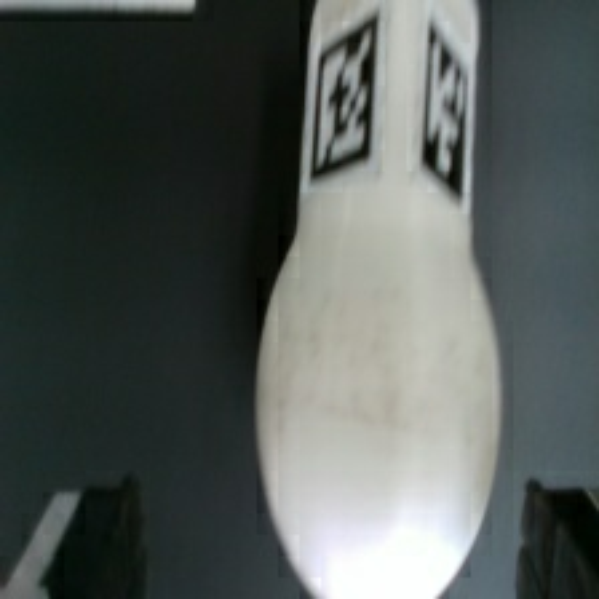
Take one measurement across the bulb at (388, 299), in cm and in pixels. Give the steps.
True size ≈ 4.7 cm
Opposite edges: (271, 299), (485, 299)
Apparent size = 485 - 271 = 214 px
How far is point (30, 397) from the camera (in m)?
0.137
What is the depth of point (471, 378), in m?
0.085
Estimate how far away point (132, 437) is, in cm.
13.8
